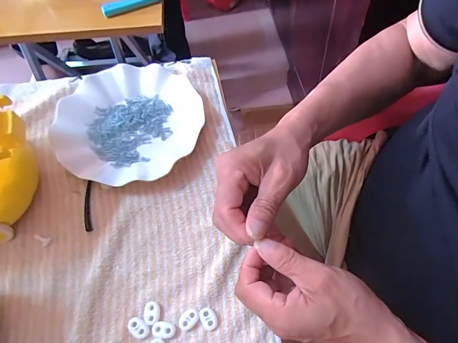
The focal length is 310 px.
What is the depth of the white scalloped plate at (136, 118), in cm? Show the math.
Opposite edges: (50, 126), (203, 125)
True size ~ 19.7 cm
Apparent size = sqrt((203 - 50)**2 + (126 - 125)**2) = 153 px
Depth = focal length * true size / apparent size = 310 * 19.7 / 153 = 39.9 cm
